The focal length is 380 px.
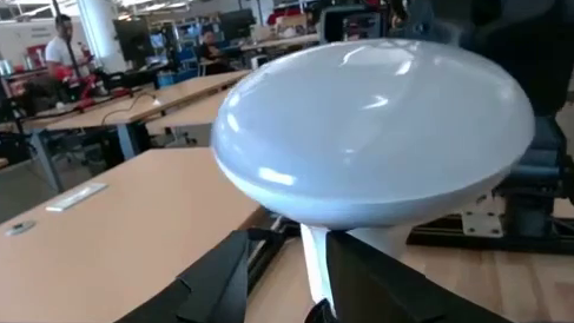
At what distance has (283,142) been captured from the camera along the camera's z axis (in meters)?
0.113

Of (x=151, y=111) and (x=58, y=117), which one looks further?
(x=58, y=117)

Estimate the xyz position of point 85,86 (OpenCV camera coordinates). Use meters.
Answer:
(-1.827, -0.679, 3.349)

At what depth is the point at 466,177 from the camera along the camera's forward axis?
0.102 meters

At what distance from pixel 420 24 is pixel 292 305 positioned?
40.4cm

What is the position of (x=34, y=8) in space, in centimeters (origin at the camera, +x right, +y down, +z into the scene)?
(-324.3, -196.5, 472.8)

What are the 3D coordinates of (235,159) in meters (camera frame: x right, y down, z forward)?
(-0.016, 0.000, 0.117)

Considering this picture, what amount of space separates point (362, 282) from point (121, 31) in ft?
15.630

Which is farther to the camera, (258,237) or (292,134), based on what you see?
(258,237)

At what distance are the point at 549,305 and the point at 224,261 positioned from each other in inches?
19.83

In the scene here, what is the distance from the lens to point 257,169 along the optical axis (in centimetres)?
11.1

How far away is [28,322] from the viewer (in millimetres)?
571

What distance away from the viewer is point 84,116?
269.5 cm

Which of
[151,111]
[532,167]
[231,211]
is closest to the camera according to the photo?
[532,167]

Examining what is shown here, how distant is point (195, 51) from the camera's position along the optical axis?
4972mm

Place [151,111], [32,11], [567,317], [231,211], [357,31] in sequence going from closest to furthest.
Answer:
[357,31] → [567,317] → [231,211] → [151,111] → [32,11]

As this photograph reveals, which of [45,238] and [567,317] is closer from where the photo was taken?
[567,317]

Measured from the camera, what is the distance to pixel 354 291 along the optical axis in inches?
3.32

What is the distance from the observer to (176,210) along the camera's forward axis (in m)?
0.917

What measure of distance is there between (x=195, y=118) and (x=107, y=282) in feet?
5.366

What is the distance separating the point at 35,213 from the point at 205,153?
561 millimetres

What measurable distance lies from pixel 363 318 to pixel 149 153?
59.79 inches

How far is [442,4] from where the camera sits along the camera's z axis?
196 mm
